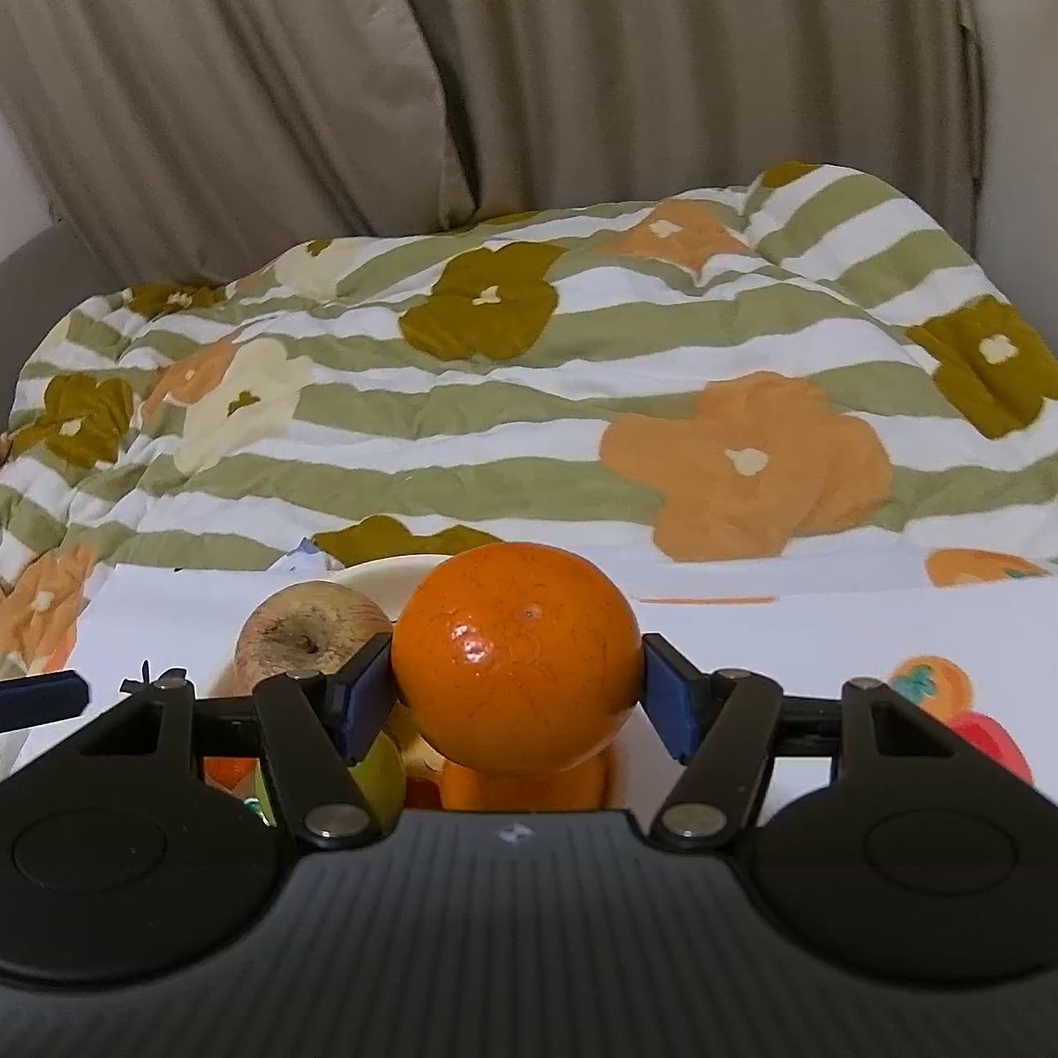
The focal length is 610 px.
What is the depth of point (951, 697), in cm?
19.5
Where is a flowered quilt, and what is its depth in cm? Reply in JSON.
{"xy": [503, 391], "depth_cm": 70.6}
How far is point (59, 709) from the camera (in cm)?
16.4
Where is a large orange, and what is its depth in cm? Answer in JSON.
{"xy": [516, 651], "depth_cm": 11.4}
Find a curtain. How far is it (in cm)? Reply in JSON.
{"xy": [584, 107], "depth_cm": 95.3}
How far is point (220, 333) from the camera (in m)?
1.093
